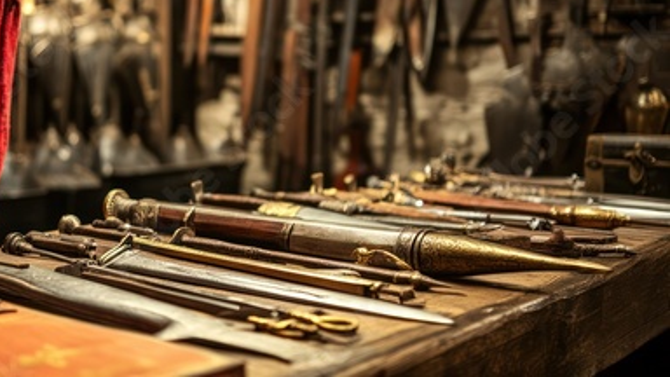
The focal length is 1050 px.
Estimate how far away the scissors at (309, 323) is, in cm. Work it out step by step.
Edges: (246, 321), (356, 322)
True size across the line of sight: about 18.5 cm
Apparent size = sqrt((356 - 246)^2 + (322 - 321)^2) = 110 px
Depth = focal length * true size / apparent size = 1050 * 18.5 / 110 = 176.6 cm
